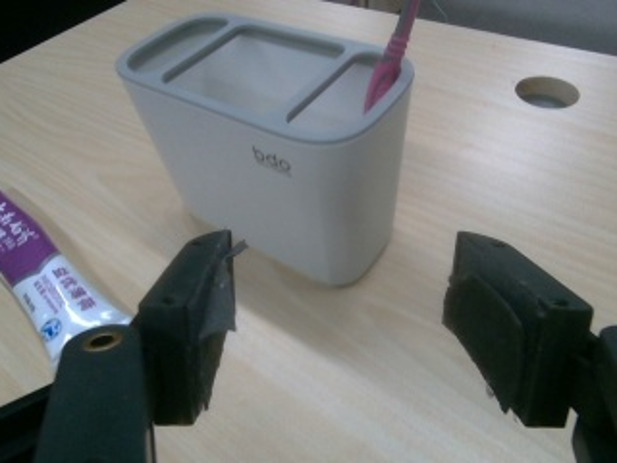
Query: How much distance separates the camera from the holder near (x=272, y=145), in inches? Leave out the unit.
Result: 6.9
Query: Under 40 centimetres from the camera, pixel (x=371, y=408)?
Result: yes
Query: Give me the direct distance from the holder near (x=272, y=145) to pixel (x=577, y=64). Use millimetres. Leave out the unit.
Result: 350
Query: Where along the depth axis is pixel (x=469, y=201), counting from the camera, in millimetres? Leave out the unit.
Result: 287
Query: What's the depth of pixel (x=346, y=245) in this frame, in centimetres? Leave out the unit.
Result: 21.8
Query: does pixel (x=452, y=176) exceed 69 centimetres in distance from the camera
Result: no
